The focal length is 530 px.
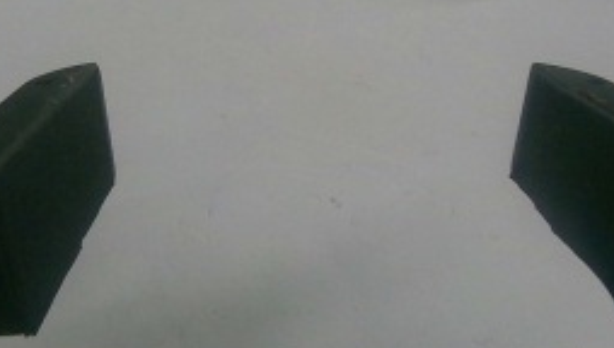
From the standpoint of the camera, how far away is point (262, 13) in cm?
24.6

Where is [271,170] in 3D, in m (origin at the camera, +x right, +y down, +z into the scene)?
(-0.013, -0.002, 0.188)

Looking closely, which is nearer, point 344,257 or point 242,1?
point 344,257

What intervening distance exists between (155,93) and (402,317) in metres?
0.122

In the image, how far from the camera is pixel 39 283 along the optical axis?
7.3cm

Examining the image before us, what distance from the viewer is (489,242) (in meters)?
0.185

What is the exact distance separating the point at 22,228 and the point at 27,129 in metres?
0.014

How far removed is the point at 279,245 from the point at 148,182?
0.049 metres

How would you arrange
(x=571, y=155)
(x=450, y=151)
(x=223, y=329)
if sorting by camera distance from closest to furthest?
(x=571, y=155), (x=223, y=329), (x=450, y=151)

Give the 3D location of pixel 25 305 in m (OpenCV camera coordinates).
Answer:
(-0.038, 0.018, 0.070)

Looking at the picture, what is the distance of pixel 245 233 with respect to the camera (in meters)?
0.171

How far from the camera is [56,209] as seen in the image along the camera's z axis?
0.078 meters

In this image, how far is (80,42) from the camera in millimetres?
213

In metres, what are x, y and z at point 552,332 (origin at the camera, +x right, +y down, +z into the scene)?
(0.075, 0.048, 0.168)

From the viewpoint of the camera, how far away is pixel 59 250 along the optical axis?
3.08 inches

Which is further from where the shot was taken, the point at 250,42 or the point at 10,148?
the point at 250,42

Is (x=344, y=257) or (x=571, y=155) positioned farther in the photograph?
(x=344, y=257)

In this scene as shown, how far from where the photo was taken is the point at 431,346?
0.518 ft

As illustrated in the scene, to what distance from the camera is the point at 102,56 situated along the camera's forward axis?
0.210 metres

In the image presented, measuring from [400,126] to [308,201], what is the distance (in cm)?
5.6

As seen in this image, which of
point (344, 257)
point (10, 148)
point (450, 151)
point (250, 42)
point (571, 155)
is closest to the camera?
point (10, 148)

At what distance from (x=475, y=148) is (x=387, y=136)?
0.036 meters
